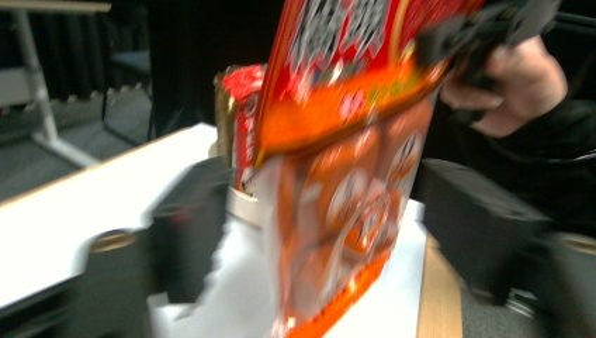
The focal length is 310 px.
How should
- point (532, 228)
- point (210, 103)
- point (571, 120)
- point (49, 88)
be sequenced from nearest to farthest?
point (532, 228)
point (571, 120)
point (210, 103)
point (49, 88)

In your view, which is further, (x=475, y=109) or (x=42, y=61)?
(x=42, y=61)

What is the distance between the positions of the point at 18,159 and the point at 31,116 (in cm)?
50.6

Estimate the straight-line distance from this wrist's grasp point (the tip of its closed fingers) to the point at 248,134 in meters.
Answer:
0.279

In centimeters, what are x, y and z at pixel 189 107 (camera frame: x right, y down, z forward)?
(-52.6, -29.6, 146.7)

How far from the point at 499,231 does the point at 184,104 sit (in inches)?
61.21

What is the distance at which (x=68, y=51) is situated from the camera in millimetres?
1933

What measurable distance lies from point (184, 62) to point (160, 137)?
1.403 ft

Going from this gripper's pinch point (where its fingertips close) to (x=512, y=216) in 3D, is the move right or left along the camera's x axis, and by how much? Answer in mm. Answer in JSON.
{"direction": "right", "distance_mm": 35}

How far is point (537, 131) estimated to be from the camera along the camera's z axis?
27.7cm

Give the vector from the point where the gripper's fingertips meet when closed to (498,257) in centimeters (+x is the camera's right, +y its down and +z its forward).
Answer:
(3.3, 1.1, -4.9)

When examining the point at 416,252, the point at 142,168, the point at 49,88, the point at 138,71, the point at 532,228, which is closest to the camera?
the point at 532,228

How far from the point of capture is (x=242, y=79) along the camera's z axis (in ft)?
1.150

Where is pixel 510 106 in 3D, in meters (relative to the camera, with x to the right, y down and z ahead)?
(0.186, -0.055, 0.265)

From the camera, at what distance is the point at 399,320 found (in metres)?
0.340

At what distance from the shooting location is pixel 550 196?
29.6 cm

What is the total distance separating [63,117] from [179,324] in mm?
2058

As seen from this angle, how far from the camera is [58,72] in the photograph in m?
1.918

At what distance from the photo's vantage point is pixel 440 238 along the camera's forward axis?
0.083 meters

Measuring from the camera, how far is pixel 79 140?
1642 millimetres

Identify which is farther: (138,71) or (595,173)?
(138,71)

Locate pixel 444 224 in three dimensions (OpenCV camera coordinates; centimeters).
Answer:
(3.9, 1.5, 8.1)

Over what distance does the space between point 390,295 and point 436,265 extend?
109 mm

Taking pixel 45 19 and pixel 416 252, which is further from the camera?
pixel 45 19

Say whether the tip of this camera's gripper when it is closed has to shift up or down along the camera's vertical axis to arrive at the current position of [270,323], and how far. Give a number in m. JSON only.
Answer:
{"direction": "down", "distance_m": 0.149}

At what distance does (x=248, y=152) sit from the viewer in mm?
392

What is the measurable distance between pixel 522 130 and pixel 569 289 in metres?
0.289
